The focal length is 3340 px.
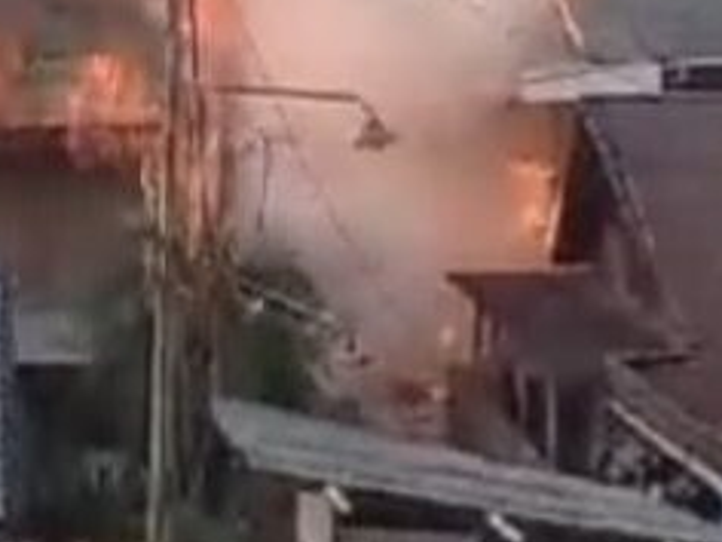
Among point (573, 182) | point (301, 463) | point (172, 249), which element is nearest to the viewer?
point (301, 463)

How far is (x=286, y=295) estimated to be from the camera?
898 inches

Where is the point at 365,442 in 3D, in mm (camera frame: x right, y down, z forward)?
(20, 741, 14503)

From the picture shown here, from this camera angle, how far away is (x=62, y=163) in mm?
25439

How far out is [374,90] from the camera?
29.8 meters

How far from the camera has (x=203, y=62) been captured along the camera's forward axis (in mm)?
25242

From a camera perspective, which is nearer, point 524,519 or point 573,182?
point 524,519

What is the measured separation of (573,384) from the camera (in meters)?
20.6

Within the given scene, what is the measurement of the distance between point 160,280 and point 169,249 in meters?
0.35

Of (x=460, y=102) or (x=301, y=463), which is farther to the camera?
(x=460, y=102)

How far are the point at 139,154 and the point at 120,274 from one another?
2244 millimetres

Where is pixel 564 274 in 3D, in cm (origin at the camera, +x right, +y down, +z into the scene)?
(128, 2, 2136)

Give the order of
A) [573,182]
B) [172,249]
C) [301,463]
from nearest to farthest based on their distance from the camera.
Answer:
1. [301,463]
2. [172,249]
3. [573,182]

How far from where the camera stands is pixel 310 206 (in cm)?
2731

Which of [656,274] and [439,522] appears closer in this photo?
[439,522]

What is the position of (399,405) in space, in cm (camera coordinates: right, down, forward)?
(29, 101, 2521)

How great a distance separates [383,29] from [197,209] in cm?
1043

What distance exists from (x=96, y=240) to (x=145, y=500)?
251 inches

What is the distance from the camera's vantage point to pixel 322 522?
13623mm

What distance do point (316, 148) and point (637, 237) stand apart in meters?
8.76

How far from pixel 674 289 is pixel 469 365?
524 centimetres

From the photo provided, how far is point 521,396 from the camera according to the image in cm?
2201

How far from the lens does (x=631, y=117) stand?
2029cm
